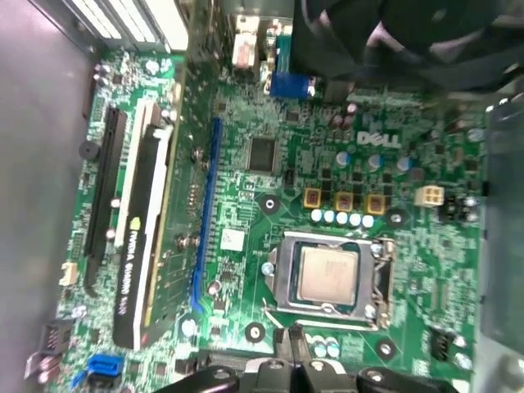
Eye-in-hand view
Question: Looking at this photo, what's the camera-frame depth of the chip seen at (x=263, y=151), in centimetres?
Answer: About 19.6 cm from the camera.

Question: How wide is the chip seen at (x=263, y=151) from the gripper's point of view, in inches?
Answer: It measures about 0.6 in.

